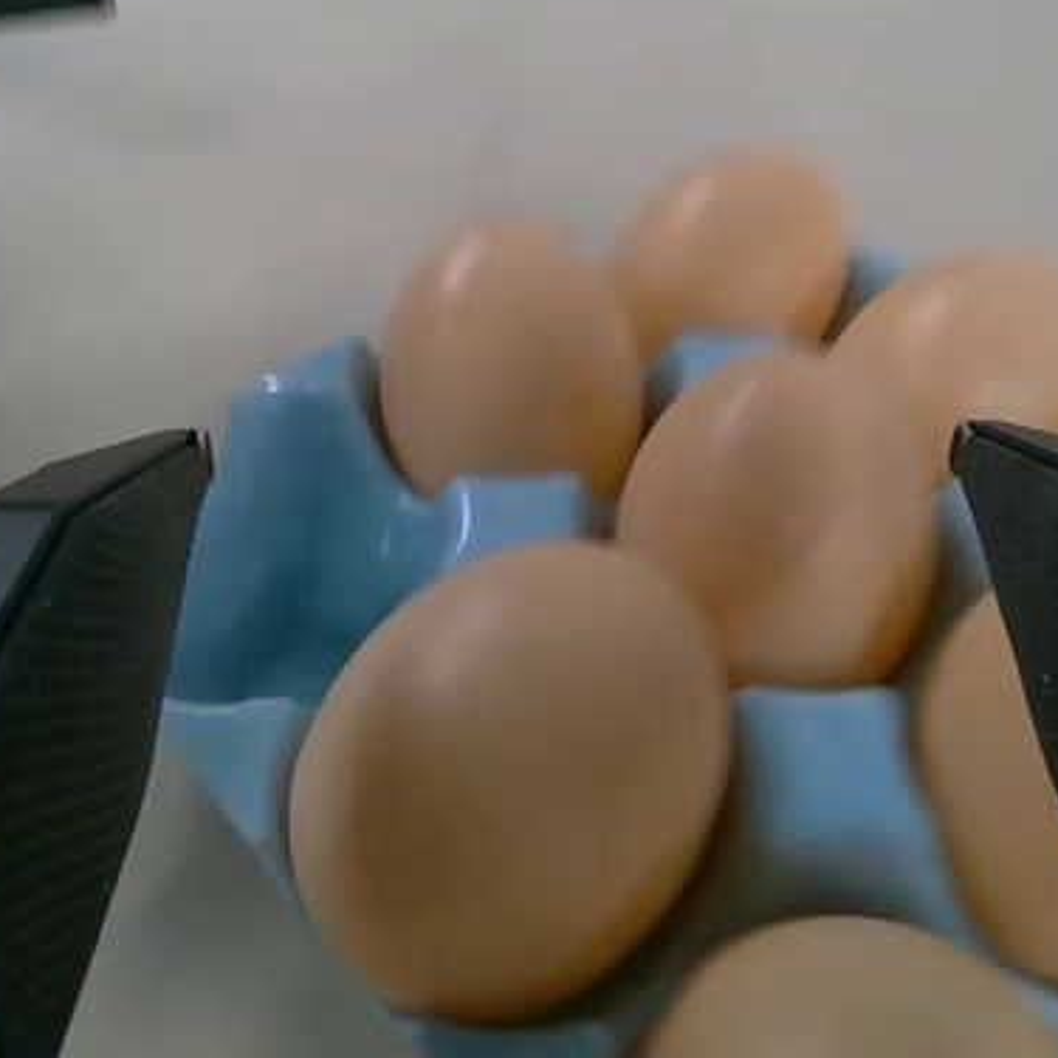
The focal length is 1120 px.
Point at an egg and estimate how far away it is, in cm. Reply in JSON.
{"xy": [517, 774], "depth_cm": 11.0}
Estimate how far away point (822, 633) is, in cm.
13.7
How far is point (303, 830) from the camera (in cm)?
11.8
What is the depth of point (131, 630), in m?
0.081
